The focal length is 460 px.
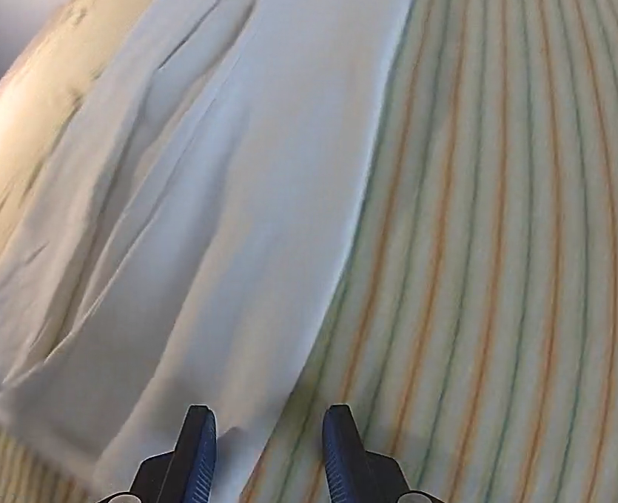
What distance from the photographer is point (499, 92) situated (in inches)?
6.48

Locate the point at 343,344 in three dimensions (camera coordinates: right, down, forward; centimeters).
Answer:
(1.1, 2.9, 14.0)

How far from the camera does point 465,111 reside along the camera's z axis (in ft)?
0.540

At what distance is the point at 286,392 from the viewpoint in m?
0.136

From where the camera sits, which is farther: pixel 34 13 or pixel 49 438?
pixel 34 13

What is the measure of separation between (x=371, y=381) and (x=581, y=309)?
0.068m

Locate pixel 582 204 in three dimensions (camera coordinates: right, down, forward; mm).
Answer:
(91, -18, 132)

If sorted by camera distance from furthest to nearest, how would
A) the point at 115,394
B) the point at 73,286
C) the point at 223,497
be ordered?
the point at 73,286 > the point at 115,394 > the point at 223,497

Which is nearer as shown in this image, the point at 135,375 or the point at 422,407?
the point at 422,407

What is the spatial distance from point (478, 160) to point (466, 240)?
1.30 inches

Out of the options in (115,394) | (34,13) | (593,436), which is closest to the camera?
(593,436)

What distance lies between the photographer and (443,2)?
0.204m

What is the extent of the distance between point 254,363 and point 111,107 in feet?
0.653

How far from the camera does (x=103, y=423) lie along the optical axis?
0.159 metres

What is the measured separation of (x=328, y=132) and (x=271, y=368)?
95 millimetres

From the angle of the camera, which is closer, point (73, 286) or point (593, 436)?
point (593, 436)

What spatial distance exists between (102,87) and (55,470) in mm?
244

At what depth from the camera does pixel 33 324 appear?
0.209 metres

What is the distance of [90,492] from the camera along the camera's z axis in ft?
0.491

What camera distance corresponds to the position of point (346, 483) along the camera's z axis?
0.265 ft

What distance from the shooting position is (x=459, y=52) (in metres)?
0.182

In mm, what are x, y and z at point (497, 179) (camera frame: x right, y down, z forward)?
(66, -26, 147)

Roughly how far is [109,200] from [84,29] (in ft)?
1.064
